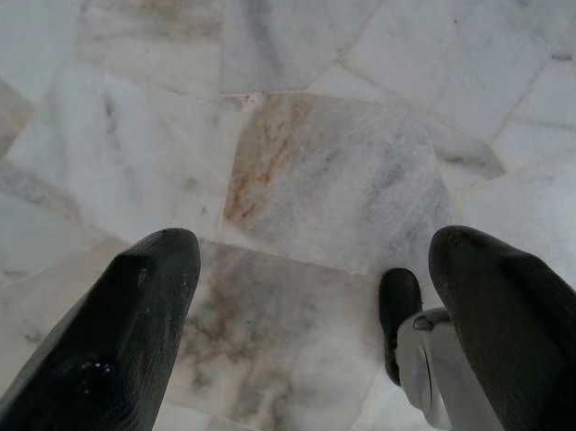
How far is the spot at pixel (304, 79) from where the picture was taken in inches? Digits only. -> 28.9
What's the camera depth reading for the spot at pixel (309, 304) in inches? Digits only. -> 27.0
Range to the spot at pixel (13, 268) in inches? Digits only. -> 32.5
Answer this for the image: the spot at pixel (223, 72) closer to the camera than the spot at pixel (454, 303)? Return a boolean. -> False
